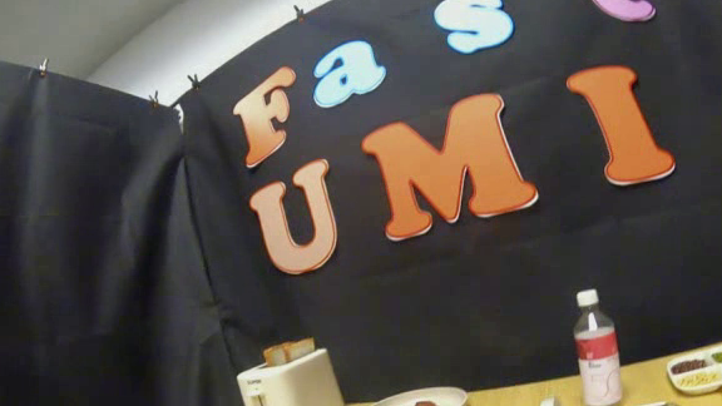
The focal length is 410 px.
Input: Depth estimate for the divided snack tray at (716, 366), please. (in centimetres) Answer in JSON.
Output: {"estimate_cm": 39.3}
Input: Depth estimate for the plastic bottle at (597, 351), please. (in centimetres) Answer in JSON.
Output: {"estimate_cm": 45.5}
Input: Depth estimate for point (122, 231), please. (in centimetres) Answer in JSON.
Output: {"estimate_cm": 109.8}
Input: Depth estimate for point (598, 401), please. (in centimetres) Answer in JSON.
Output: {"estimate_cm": 43.5}
